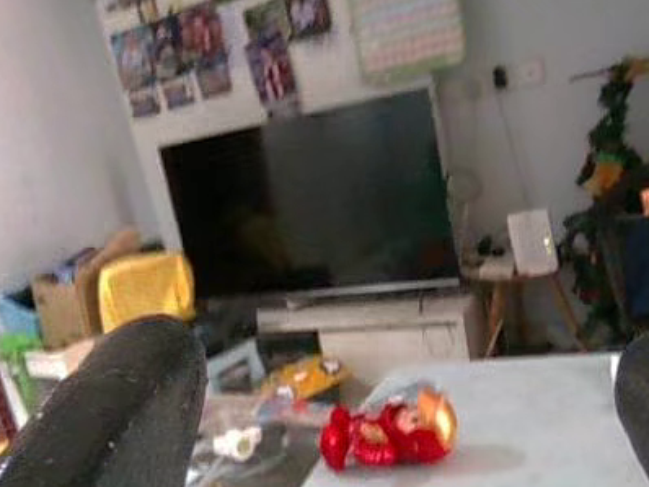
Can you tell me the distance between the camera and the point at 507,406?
0.985 meters

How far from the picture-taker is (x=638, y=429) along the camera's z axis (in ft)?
0.303

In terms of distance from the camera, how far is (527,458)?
0.844 meters

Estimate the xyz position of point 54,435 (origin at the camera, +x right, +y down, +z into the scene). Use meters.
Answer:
(-0.027, 0.020, 0.067)

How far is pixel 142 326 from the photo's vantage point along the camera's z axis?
92 mm

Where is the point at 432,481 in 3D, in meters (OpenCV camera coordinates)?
(0.143, 0.315, 0.841)

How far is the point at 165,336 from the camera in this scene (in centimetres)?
9.1

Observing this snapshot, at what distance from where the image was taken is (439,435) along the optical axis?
857 millimetres

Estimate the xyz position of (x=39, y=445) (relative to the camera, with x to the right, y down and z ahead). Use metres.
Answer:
(-0.028, 0.020, 0.066)

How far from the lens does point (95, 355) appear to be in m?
0.085

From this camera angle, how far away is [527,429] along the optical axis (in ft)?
2.995

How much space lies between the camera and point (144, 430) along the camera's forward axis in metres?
0.074

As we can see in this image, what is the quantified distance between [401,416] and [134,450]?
33.31 inches
